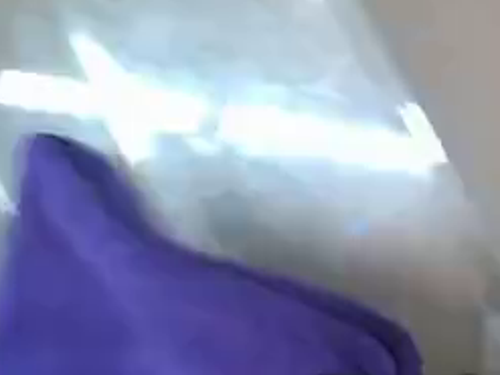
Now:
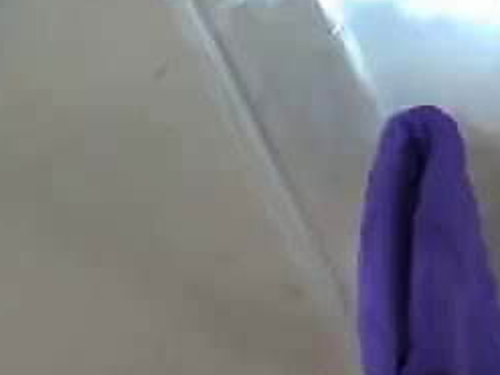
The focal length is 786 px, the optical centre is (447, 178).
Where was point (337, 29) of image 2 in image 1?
hidden
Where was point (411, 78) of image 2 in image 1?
hidden
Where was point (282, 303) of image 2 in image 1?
out of view
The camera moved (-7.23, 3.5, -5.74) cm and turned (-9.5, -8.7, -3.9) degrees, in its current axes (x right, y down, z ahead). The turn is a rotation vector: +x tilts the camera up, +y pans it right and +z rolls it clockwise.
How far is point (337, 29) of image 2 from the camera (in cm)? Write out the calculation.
Same point in image 1: hidden, so can't triangulate
Estimated depth ≈ 42.9 cm
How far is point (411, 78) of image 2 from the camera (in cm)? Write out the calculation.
Same point in image 1: hidden, so can't triangulate
Estimated depth ≈ 42.9 cm
